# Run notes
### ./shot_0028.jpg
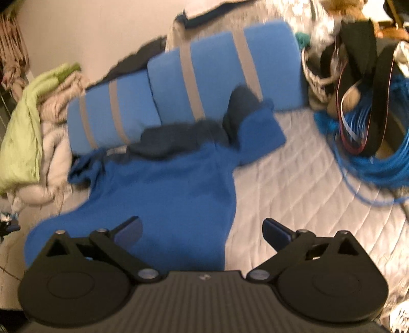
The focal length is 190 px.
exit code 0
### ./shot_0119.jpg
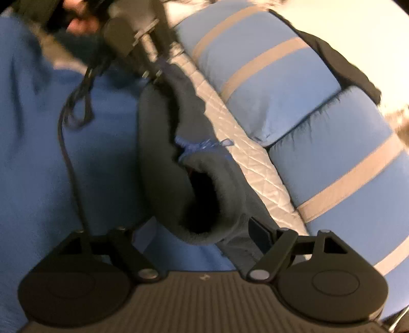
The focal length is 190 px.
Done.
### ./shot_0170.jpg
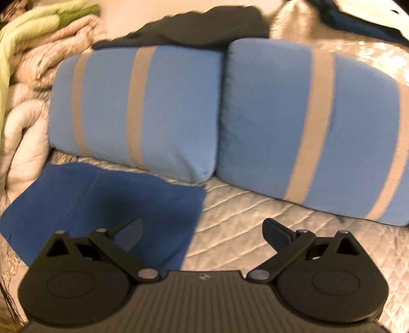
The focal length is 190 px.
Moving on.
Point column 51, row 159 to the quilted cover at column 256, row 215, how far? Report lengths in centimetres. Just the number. 69.5
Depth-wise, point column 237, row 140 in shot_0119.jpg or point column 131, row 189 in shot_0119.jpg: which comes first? point column 131, row 189 in shot_0119.jpg
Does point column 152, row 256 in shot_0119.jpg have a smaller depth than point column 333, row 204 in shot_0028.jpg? yes
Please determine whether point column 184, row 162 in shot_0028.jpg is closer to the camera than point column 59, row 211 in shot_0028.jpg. yes
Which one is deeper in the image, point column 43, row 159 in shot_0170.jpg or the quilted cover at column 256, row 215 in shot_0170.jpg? point column 43, row 159 in shot_0170.jpg
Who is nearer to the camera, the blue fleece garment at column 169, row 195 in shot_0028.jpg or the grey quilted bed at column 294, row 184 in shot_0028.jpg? grey quilted bed
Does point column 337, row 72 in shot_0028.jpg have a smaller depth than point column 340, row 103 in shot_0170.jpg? no
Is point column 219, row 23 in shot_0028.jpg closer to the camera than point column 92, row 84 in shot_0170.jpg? no
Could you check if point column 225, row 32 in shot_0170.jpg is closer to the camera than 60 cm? yes
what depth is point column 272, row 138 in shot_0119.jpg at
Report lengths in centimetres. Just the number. 44.6
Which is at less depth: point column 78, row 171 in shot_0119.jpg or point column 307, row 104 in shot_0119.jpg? point column 78, row 171 in shot_0119.jpg
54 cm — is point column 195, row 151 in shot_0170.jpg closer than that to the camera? yes
